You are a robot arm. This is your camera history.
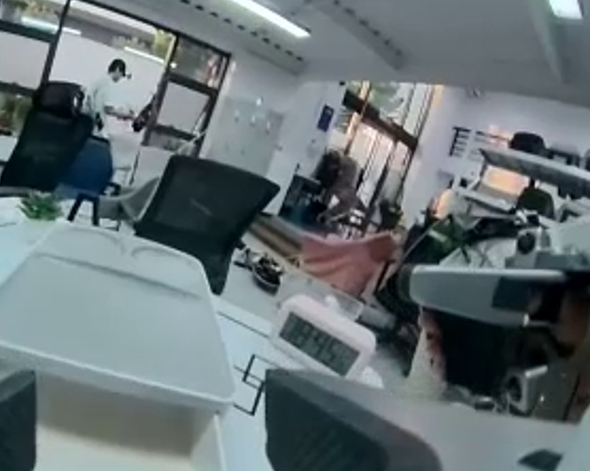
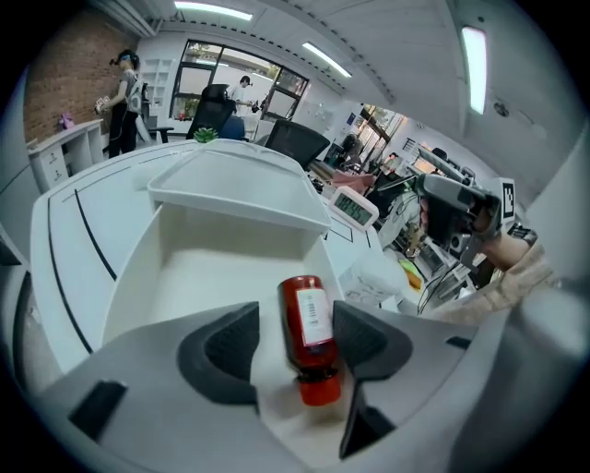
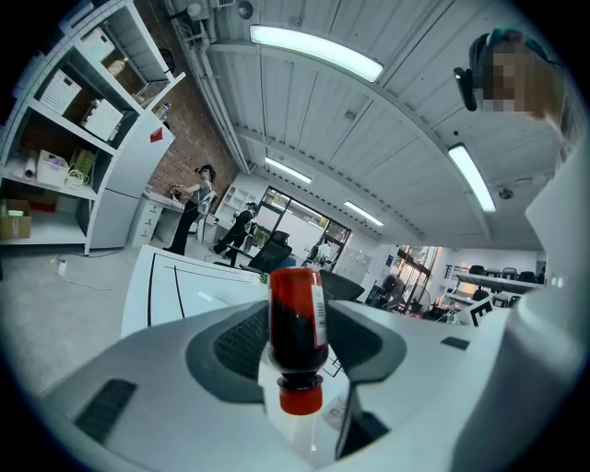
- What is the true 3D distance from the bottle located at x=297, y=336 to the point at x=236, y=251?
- 5.6 feet
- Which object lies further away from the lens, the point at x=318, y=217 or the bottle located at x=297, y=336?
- the point at x=318, y=217
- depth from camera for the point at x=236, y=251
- 5.3 feet
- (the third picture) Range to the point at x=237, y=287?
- 1.7 feet
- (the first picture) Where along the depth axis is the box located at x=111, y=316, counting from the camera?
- 0.7 feet
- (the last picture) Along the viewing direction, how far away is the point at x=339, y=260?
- 14.6 feet
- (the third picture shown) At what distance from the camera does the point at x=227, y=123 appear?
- 6.6 feet
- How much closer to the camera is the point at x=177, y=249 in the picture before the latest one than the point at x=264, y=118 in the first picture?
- 15.3 feet
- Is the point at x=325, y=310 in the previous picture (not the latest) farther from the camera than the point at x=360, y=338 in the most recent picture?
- yes
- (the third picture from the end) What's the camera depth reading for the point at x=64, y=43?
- 9.6 feet
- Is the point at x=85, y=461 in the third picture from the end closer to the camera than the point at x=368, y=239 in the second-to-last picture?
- yes
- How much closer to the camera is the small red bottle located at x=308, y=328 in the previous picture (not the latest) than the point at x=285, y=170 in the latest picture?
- 9.6 feet
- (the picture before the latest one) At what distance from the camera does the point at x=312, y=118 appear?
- 11.2 feet
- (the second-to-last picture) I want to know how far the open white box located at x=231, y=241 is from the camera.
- 0.5 feet
